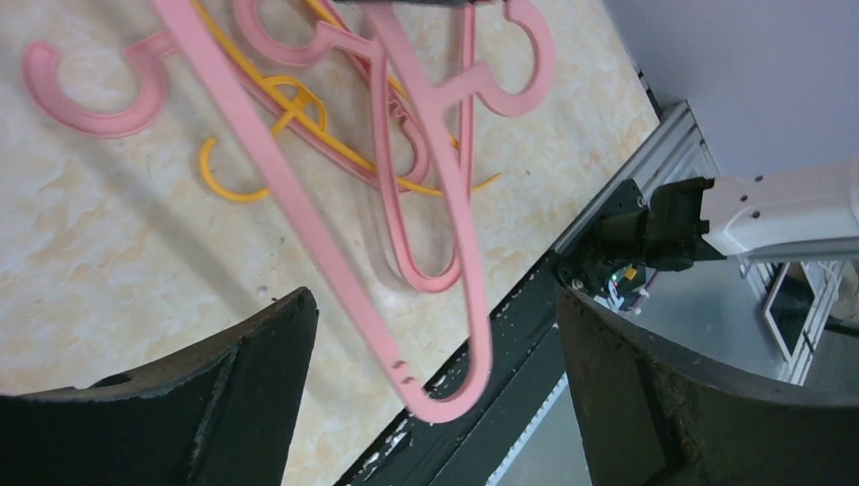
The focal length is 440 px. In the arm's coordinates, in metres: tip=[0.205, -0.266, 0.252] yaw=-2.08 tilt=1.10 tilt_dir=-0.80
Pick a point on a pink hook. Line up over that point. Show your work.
Pink hook: at (121, 124)
Going straight down, the gripper lands at: (294, 305)
Error right in the image ≈ -0.127 m
Error up in the image ≈ 0.125 m
Image right, in the arm's axes = (cos(yaw), sin(yaw)) = (cos(-2.08), sin(-2.08)) = (-0.487, -0.873)
Image up, in the arm's axes = (-sin(yaw), cos(yaw)) = (0.873, -0.487)
Move = error right × image right + error up × image up = -0.127 × (-0.487, -0.873) + 0.125 × (0.873, -0.487) = (0.171, 0.050) m
Goal = tip + move = (0.205, -0.266) + (0.171, 0.050) = (0.376, -0.216) m
Length of the move = √(0.171² + 0.050²) = 0.178 m
Lined up already (within 0.02 m)? 0.178 ≥ 0.02, so no
